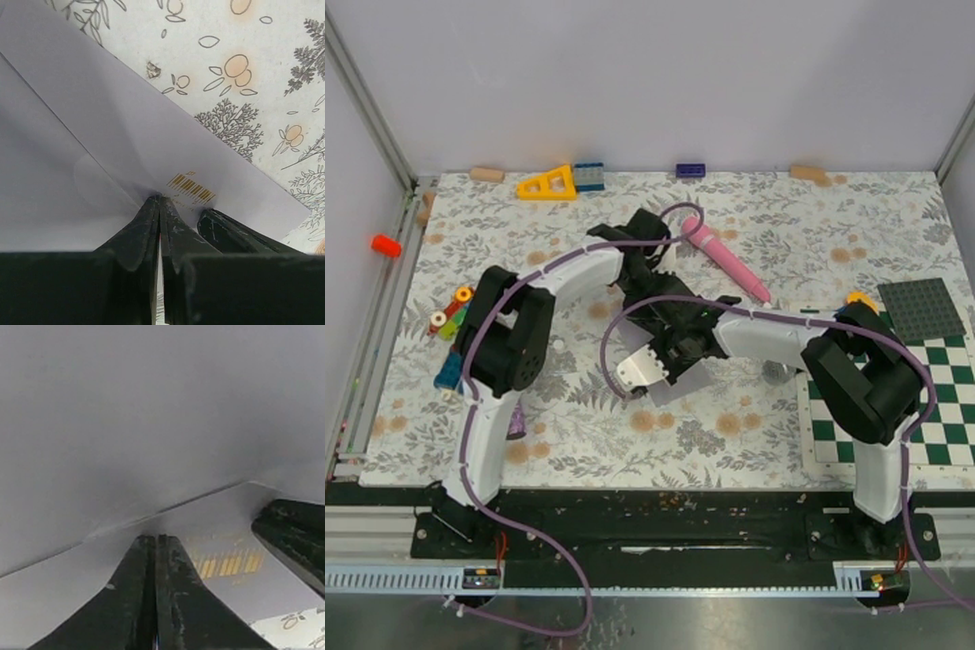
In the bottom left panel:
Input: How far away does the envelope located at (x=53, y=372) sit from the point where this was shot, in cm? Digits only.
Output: 11
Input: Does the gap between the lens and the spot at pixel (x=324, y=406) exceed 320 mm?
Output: No
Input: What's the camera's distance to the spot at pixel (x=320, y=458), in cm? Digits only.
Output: 16
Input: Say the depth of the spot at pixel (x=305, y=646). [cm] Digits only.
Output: 23
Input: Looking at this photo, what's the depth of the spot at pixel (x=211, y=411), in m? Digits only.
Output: 0.13
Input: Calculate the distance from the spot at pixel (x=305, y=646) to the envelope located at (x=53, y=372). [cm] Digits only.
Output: 16
